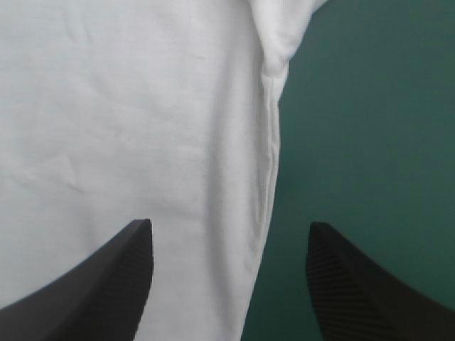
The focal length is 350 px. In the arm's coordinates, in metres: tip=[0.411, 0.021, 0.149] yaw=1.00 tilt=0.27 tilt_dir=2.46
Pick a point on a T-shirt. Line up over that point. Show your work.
T-shirt: at (128, 107)
Where the gripper would land: (224, 201)
Gap right in the picture ≈ -0.052 m
Gap up in the picture ≈ 0.049 m
Picture right, in the arm's axes = (cos(yaw), sin(yaw)) = (cos(1.00), sin(1.00)) = (0.540, 0.841)
Picture up, in the arm's axes = (-sin(yaw), cos(yaw)) = (-0.841, 0.540)
Move = gap right × picture right + gap up × picture up = -0.052 × (0.540, 0.841) + 0.049 × (-0.841, 0.540) = (-0.069, -0.017) m
New position = tip + move = (0.411, 0.021) + (-0.069, -0.017) = (0.342, 0.004) m
Length of the move = √((-0.069)² + (-0.017)²) = 0.071 m
Lined up to begin with (within 0.02 m)? 0.071 ≥ 0.02, so no
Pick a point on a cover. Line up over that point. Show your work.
Cover: at (238, 156)
Where the gripper would land: (224, 201)
Gap right in the picture ≈ 0.007 m
Gap up in the picture ≈ 0.025 m
Picture right, in the arm's axes = (cos(yaw), sin(yaw)) = (cos(1.00), sin(1.00)) = (0.540, 0.841)
Picture up, in the arm's axes = (-sin(yaw), cos(yaw)) = (-0.841, 0.540)
Move = gap right × picture right + gap up × picture up = 0.007 × (0.540, 0.841) + 0.025 × (-0.841, 0.540) = (-0.017, 0.019) m
New position = tip + move = (0.411, 0.021) + (-0.017, 0.019) = (0.394, 0.040) m
Length of the move = √((-0.017)² + 0.019²) = 0.025 m
Lined up to begin with (within 0.02 m)? 0.025 ≥ 0.02, so no
